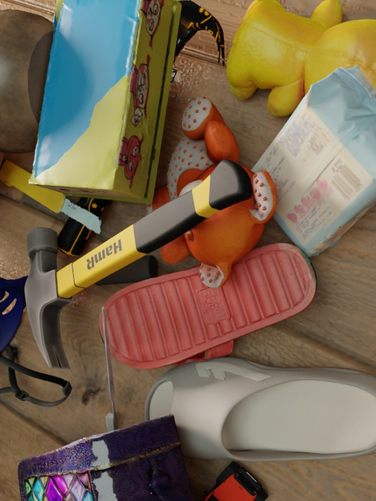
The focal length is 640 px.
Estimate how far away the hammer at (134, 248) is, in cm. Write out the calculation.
Opposite edges: (38, 347), (235, 162)
True span across the line of sight ≈ 26.8 cm
Apparent span = √((235 − 38)² + (347 − 162)²) = 270 px
Depth = focal length × true span / apparent span = 640 × 26.8 / 270 = 63.5 cm
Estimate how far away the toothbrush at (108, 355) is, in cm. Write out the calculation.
Opposite edges: (105, 307), (112, 431)
True span across the line of sight ≈ 13.8 cm
Apparent span = √((112 − 105)² + (431 − 307)²) = 124 px
Depth = focal length × true span / apparent span = 640 × 13.8 / 124 = 71.2 cm
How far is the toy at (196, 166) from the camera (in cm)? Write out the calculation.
Opposite edges: (234, 135), (164, 261)
True span across the line of sight ≈ 14.7 cm
Apparent span = √((234 − 164)² + (261 − 135)²) = 144 px
Depth = focal length × true span / apparent span = 640 × 14.7 / 144 = 65.3 cm
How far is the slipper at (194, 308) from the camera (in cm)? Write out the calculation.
Opposite edges: (107, 334), (315, 274)
True span across the line of sight ≈ 23.3 cm
Apparent span = √((315 − 107)² + (334 − 274)²) = 216 px
Depth = focal length × true span / apparent span = 640 × 23.3 / 216 = 69.0 cm
